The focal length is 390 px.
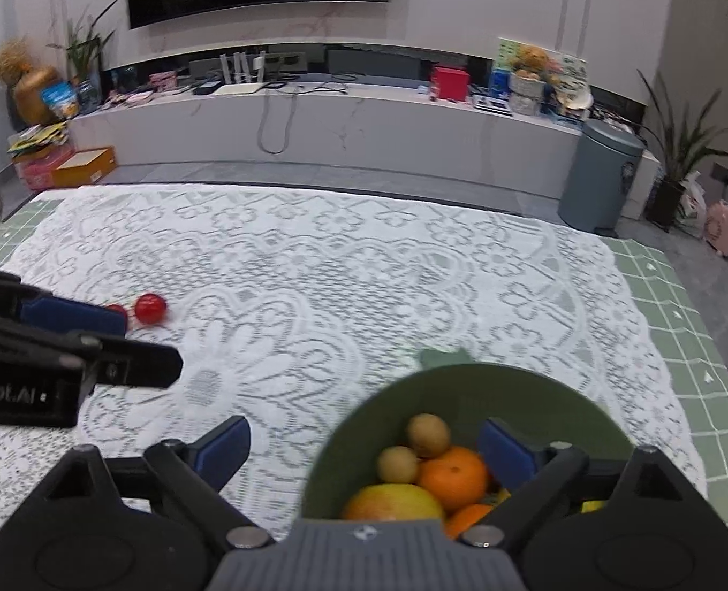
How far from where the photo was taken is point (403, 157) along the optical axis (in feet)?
5.001

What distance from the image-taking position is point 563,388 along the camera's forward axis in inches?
8.56

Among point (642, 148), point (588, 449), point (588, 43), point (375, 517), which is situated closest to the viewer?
point (375, 517)

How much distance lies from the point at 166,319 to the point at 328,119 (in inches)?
51.44

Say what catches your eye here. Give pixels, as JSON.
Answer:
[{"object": "lace tablecloth", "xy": [319, 266]}]

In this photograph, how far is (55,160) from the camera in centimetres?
153.3

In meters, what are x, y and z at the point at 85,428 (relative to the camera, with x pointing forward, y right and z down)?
(0.262, -0.233, 0.106)

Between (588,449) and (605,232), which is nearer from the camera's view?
(588,449)

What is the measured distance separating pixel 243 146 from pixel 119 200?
3.694 feet

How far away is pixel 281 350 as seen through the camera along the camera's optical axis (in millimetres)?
339

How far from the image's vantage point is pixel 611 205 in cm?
123.2

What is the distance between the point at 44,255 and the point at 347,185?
1158 millimetres

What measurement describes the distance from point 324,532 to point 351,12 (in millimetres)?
1794

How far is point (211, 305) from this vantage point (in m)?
0.377

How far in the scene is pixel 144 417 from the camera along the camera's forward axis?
0.910 ft

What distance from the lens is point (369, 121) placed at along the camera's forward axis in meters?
1.449

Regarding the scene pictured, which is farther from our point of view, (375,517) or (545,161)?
(545,161)

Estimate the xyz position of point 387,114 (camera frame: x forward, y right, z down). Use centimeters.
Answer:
(141.7, 8.9, -69.0)
